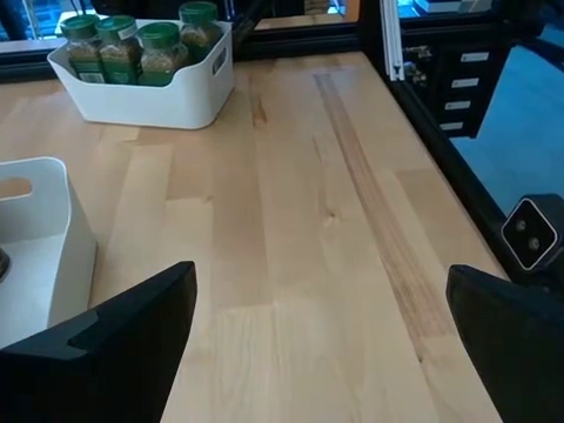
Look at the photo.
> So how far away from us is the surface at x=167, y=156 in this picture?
roughly 16.8 in
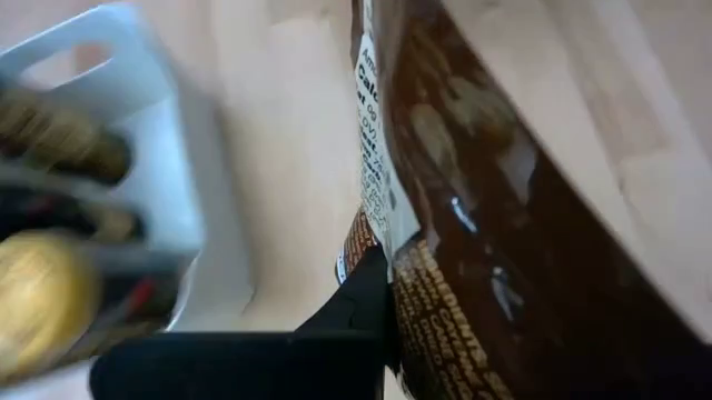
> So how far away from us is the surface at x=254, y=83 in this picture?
roughly 10.7 in
